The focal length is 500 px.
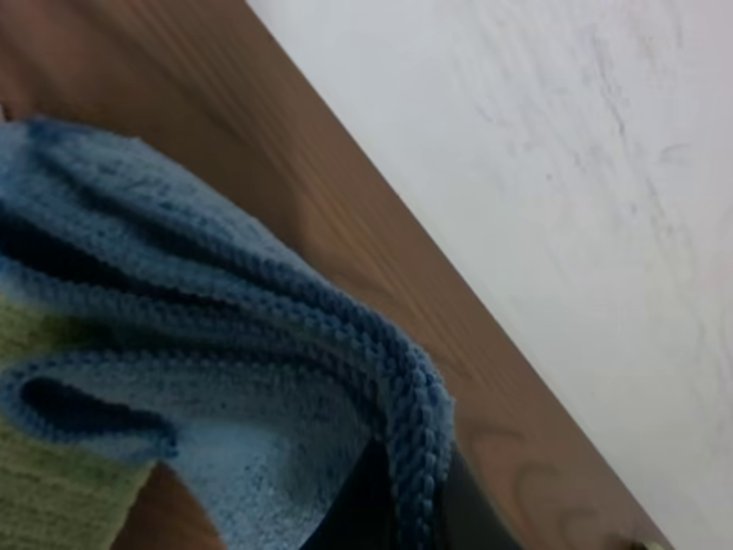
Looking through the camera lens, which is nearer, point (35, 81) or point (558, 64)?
point (35, 81)

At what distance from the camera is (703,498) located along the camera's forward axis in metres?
0.640

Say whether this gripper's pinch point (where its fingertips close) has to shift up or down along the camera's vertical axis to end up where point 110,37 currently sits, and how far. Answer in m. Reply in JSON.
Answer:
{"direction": "up", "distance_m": 0.137}

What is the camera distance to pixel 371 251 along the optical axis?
331mm

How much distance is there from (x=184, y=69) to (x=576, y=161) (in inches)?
9.35

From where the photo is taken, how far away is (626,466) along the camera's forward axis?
2.068 ft

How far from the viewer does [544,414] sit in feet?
1.623

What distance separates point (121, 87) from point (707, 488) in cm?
76.2

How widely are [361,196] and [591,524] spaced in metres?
0.485

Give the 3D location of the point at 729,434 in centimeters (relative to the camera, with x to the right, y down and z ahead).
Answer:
(39.0, 17.2, 50.1)

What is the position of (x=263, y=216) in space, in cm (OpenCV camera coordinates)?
(-5.5, -3.2, 27.1)

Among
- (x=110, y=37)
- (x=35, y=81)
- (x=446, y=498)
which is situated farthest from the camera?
(x=110, y=37)

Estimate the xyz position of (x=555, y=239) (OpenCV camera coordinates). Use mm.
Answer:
(145, -28, 372)

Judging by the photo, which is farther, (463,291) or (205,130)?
(463,291)

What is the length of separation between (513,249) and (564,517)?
1.003ft

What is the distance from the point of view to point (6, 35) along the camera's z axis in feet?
0.638

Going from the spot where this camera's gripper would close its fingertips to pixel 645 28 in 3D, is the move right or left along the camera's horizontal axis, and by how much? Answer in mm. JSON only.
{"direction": "right", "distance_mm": 138}

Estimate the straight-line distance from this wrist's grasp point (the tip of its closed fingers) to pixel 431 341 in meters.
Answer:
0.278

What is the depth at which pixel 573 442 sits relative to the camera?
538 millimetres

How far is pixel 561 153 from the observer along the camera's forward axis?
31.5 cm

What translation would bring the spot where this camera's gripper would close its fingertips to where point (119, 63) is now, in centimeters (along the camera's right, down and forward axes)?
(-11.3, -12.6, 12.9)

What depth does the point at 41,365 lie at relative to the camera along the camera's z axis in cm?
16.1

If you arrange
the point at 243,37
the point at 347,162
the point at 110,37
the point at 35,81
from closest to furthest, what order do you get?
the point at 35,81 → the point at 110,37 → the point at 243,37 → the point at 347,162

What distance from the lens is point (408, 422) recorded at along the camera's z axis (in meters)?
0.079

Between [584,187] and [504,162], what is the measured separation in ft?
0.186

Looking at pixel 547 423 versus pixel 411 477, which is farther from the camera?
pixel 547 423

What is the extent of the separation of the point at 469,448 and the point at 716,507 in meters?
0.516
